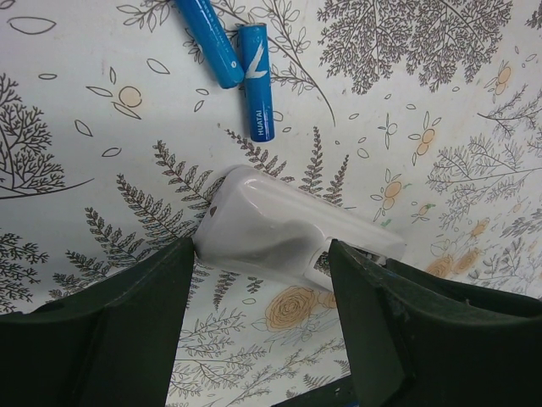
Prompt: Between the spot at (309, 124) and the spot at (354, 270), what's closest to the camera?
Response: The spot at (354, 270).

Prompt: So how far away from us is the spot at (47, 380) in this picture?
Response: 55 mm.

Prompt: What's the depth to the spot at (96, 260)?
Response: 140 mm.

